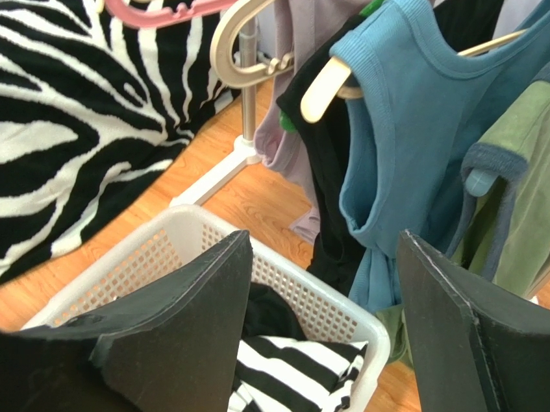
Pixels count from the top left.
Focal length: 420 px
(1) State the lateral offset of the teal garment at (439, 93) with respect to the gripper tips. Measure in inches. Answer in JSON. Count left as positive.
Solution: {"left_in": -3.8}
(2) Along the approach direction, how far is the teal garment at (439, 93) past the fingertips? Measure in inches. Answer in JSON.
Solution: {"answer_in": 8.3}
